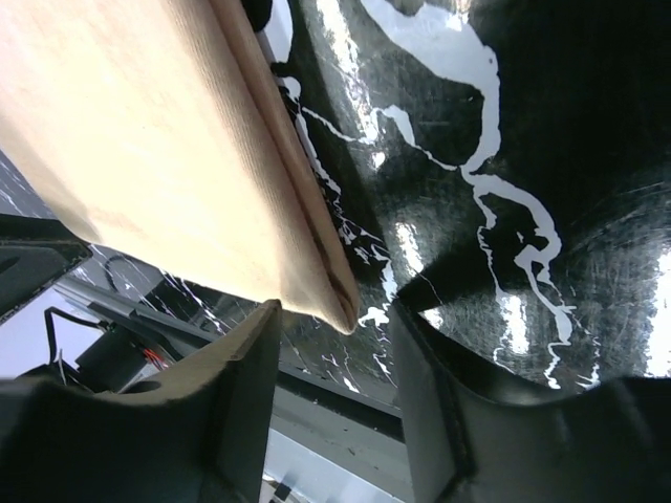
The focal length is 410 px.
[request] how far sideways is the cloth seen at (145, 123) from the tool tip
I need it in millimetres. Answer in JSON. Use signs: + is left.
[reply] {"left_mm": 62}
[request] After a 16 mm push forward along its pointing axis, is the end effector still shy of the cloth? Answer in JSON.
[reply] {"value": true}
